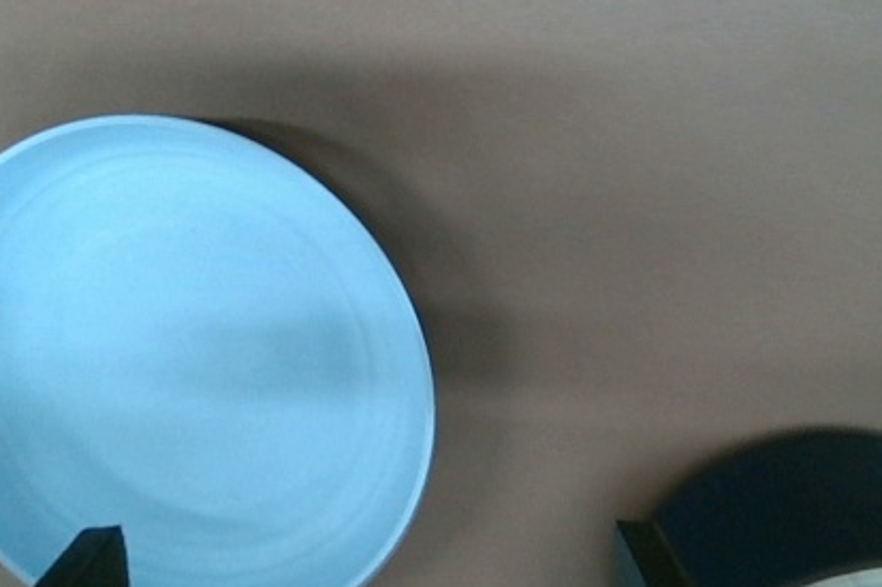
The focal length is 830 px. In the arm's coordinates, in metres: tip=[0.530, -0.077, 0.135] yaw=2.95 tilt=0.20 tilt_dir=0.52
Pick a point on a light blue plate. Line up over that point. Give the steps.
Light blue plate: pixel (161, 342)
Where the gripper would land: (451, 307)
Error right in the image ≈ -0.111 m
Error up in the image ≈ -0.016 m
Image right, in the arm's axes = (cos(yaw), sin(yaw)) = (cos(2.95), sin(2.95)) = (-0.982, 0.190)
Image up, in the arm's axes = (-sin(yaw), cos(yaw)) = (-0.190, -0.982)
Move = error right × image right + error up × image up = -0.111 × (-0.982, 0.190) + (-0.016) × (-0.190, -0.982) = (0.112, -0.005) m
New position = tip + move = (0.530, -0.077) + (0.112, -0.005) = (0.642, -0.082) m
Distance to move = √(0.112² + (-0.005)²) = 0.112 m
Lined up already (within 0.02 m)? 0.112 ≥ 0.02, so no
